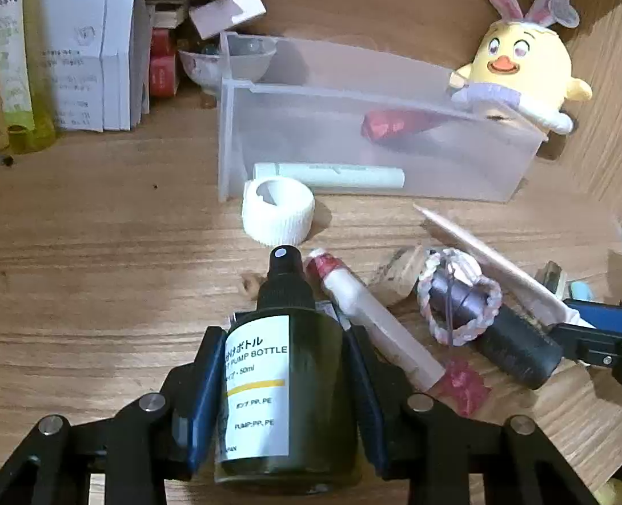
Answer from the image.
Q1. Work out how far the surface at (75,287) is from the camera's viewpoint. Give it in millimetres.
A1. 146 mm

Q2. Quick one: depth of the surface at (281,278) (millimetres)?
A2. 132 mm

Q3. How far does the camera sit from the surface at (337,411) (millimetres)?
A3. 86 mm

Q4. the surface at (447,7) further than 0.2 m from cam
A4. yep

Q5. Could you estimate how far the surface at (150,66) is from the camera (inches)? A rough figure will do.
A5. 11 in

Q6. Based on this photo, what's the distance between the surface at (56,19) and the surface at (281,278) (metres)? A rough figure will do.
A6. 0.27 m

